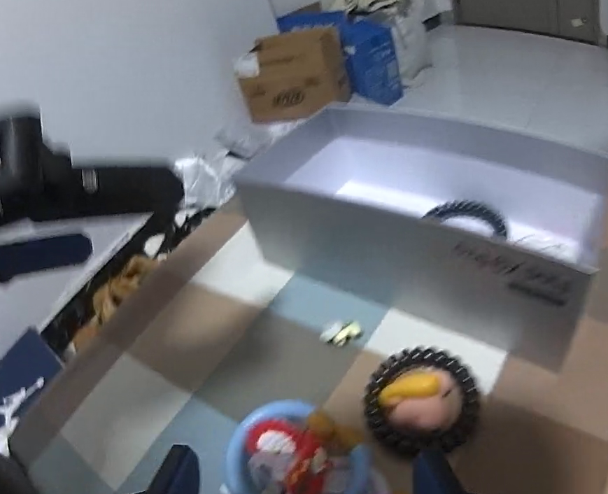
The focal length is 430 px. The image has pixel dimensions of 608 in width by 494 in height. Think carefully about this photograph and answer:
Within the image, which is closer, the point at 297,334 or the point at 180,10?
the point at 297,334

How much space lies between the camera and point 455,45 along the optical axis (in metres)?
1.87

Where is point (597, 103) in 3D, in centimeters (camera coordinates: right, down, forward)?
(101.5, -57.5, 121.9)

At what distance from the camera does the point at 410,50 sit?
1.42 metres

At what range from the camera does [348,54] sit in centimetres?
120.2

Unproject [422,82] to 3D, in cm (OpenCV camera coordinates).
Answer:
(43.5, -64.1, 152.1)

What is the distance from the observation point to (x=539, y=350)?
159 mm

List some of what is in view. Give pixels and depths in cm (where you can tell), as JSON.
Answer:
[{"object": "grey box", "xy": [409, 220], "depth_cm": 16.6}, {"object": "blue bangle", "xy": [297, 472]}, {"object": "dark coil band", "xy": [465, 213]}, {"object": "dark beaded bracelet", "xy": [420, 402]}]

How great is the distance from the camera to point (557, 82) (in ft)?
4.52

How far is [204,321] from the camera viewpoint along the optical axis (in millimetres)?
237

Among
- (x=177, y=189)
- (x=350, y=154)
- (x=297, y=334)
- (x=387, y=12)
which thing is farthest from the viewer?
(x=387, y=12)

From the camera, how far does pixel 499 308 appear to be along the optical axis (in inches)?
6.40

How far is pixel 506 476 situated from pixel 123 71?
3.536ft

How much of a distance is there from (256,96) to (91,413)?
1.06m

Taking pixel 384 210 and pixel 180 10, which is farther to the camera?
pixel 180 10

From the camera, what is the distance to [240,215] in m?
0.31

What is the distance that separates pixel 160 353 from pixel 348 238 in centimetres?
12.1

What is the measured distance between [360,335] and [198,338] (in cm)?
9.0
